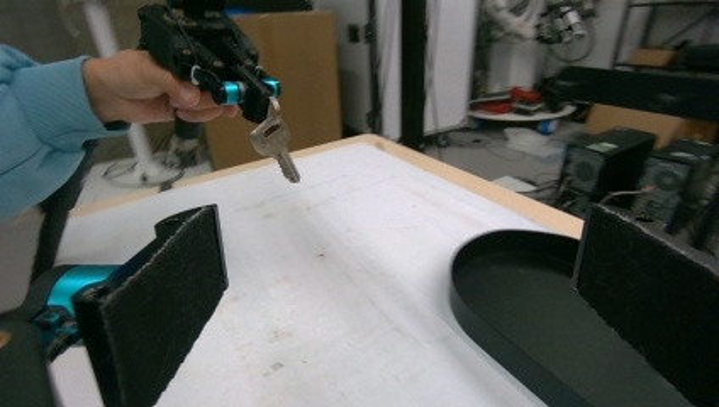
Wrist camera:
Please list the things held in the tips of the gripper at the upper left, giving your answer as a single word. Key
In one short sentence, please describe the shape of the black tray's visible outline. The tray has a rounded, curved outline.
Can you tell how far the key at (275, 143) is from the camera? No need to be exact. roughly 244mm
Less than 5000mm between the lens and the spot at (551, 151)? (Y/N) Y
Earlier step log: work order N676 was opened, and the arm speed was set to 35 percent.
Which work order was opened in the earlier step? Work order N676
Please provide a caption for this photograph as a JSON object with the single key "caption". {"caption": "A hand-held gripper suspends a metal key above a white tabletop with a black tray."}
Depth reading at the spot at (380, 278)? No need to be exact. roughly 373mm
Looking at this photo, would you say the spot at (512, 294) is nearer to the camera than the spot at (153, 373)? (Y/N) N
